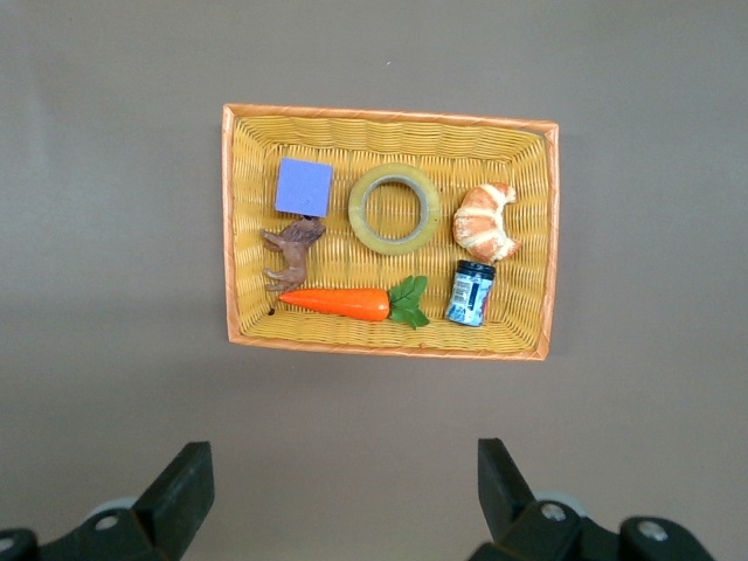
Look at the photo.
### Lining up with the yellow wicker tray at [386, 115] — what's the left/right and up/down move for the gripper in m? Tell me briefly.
0.025 metres to the right and 0.209 metres up.

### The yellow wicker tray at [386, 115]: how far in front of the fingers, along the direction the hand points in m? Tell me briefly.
The yellow wicker tray at [386, 115] is 0.379 metres ahead.

